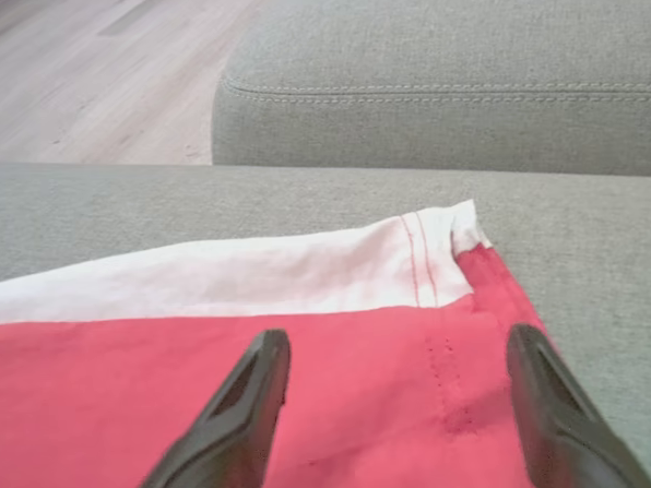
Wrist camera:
**Question:** For my depth test, please say which of the point at (35, 406) and the point at (506, 75) is the farther object.
**Answer:** the point at (506, 75)

**Question:** how much further is the point at (98, 109) than the point at (2, 353) from the cam
No need to be exact. Spell it out.
**Answer:** forty-four inches

**Question:** closer one? the point at (185, 309) / the point at (321, 56)
**Answer:** the point at (185, 309)

**Question:** Straight-line distance, the point at (2, 353) to the point at (441, 359)? No need to be exact. Spell it out.
**Answer:** five inches

**Question:** What is the distance between the point at (506, 75) and the point at (98, 109), measured point to point? No need to be exact. Spell it out.
**Answer:** forty-five inches

**Question:** Depth reading at the point at (441, 359)? No need to be exact. Spell it out.
**Answer:** five inches

**Question:** Distance from the point at (185, 309) to the point at (321, 56)? No need to be exact. Spell it out.
**Answer:** eleven inches

